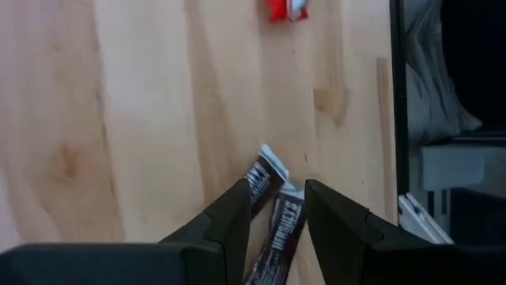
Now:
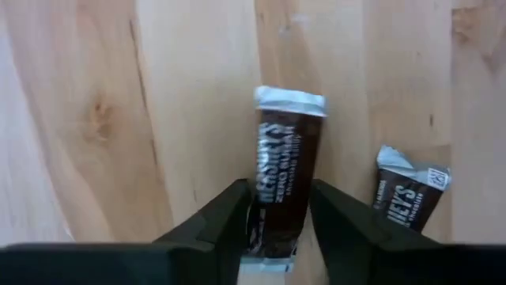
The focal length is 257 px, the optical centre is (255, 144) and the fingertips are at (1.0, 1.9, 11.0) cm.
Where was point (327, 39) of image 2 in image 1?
[240, 105]
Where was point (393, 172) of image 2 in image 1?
[284, 193]
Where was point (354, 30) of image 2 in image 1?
[257, 100]
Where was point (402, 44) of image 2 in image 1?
[286, 110]
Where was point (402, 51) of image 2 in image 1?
[287, 114]
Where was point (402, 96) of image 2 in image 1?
[288, 142]
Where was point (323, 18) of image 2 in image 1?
[237, 92]
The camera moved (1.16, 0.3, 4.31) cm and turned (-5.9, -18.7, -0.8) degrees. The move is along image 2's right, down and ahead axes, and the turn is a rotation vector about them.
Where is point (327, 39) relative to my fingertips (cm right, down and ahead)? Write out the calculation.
Same point in image 1: (240, 105)
Lens distortion: small
Without the rotation = (240, 105) rotated by (5.9, 18.7, 0.8) degrees = (327, 76)
Parallax in y = 76 − 39 = 37 px
Pixels from centre = 76 − 144 = -68 px
Depth = (focal length × move down − pixels from centre × move ahead) ÷ parallax = (257 × 0.3 − (-68) × 4.31) ÷ 37 = (77.1 − (-293.08)) ÷ 37 = 370.18 ÷ 37 = 10.0 cm
Right of the camera = (x − centre x) × depth ÷ focal length = (327 − 255) × 10.0 ÷ 257 = 2.8 cm
Down from the camera = (y − centre y) × depth ÷ focal length = (39 − 144) × 10.0 ÷ 257 = -4.1 cm
Offset = (right, down, depth) − fingertips = (2.8, -4.1, 10.0) − (1.0, 1.9, 11.0) = (1.8, -6.0, -1.0) cm
If I closed now, would that point be between the fingertips? no
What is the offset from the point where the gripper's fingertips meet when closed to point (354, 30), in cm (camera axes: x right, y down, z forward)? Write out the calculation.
Same point in image 1: (257, 100)
Lens distortion: small
Without the rotation = (257, 100) rotated by (5.9, 18.7, 0.8) degrees = (346, 69)
Parallax in y = 69 − 30 = 39 px
Pixels from centre = 69 − 144 = -75 px
Depth = (focal length × move down − pixels from centre × move ahead) ÷ parallax = (257 × 0.3 − (-75) × 4.31) ÷ 39 = (77.1 − (-323.25)) ÷ 39 = 400.35 ÷ 39 = 10.3 cm
Right of the camera = (x − centre x) × depth ÷ focal length = (354 − 255) × 10.3 ÷ 257 = 4.0 cm
Down from the camera = (y − centre y) × depth ÷ focal length = (30 − 144) × 10.3 ÷ 257 = -4.6 cm
Offset = (right, down, depth) − fingertips = (4.0, -4.6, 10.3) − (1.0, 1.9, 11.0) = (3.0, -6.5, -0.7) cm
If I closed now, would that point be between the fingertips? no
